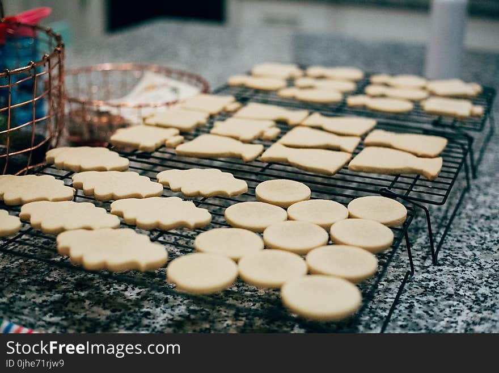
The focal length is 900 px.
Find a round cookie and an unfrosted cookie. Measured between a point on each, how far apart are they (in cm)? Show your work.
Round cookie: at (321, 297), depth ~ 74.7 cm
Unfrosted cookie: at (111, 250), depth ~ 79.3 cm
Offset across the image ~ 18.6 cm
Depth offset = 79.3 - 74.7 = 4.6 cm
Distance = sqrt(offset across the image**2 + depth offset**2) = sqrt(18.6**2 + 4.6**2) = 19.2 cm
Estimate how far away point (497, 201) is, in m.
1.05
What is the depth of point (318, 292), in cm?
75.4
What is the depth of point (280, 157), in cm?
102.1
